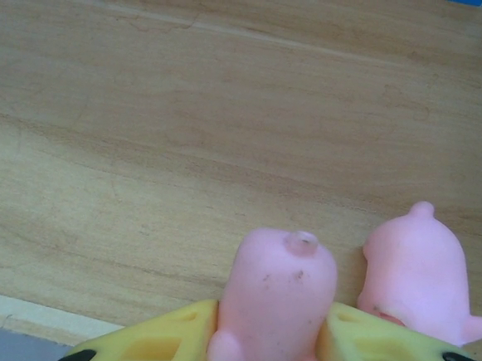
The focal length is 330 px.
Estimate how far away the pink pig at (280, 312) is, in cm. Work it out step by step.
Physical size ≈ 2.6 cm
Opposite edges: (220, 306), (325, 317)
Size in the image = √((325 - 220)² + (317 - 306)²) = 106 px
Depth = focal length · physical size / size in the image = 330 · 2.6 / 106 = 8.1 cm
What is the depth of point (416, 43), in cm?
15.6
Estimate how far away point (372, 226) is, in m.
0.12
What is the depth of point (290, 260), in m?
0.08
